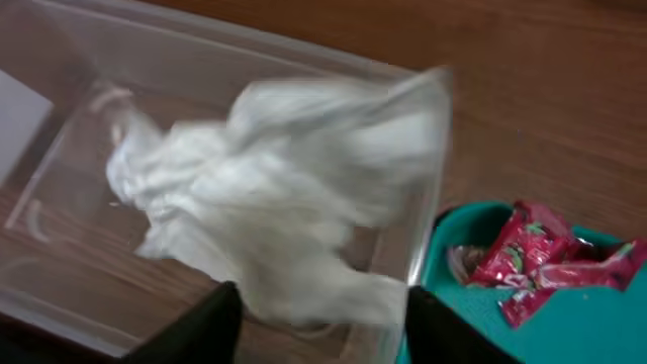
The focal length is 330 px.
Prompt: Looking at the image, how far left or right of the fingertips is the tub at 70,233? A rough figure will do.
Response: 21 centimetres to the left

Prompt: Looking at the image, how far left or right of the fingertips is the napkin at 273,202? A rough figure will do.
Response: 4 centimetres to the left

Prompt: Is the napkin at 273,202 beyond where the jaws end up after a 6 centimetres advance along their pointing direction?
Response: yes

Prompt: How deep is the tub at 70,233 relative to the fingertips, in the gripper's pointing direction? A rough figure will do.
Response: around 15 centimetres

